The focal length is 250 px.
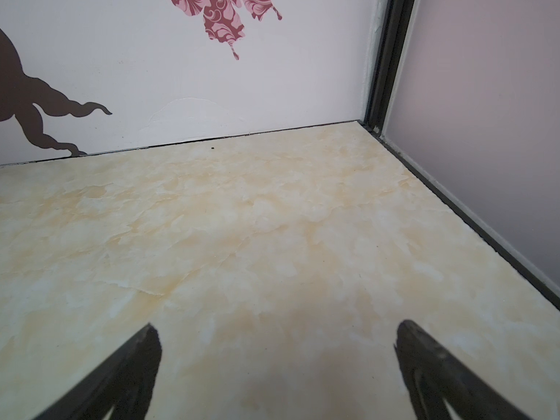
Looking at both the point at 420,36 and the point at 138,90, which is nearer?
the point at 420,36

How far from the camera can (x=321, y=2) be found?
38.4 cm

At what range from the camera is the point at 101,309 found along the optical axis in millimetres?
209

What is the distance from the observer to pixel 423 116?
39.1 centimetres

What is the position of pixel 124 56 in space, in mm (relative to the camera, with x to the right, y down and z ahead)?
(-244, -226, 367)

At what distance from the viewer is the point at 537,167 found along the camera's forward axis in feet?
0.837

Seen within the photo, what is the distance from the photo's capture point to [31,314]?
0.207m

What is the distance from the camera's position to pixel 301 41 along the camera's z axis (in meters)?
0.409

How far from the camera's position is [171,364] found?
7.07 inches

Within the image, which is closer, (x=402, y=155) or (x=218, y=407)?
(x=218, y=407)

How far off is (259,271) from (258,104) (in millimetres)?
324

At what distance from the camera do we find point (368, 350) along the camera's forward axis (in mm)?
185

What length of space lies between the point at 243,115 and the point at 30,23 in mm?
318

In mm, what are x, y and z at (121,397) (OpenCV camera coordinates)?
(-48, 53, 77)

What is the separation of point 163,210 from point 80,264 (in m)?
0.092

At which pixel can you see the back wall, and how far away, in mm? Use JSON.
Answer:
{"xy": [164, 83], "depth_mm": 400}

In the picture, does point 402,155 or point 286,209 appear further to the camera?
point 402,155

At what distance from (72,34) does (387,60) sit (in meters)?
0.500
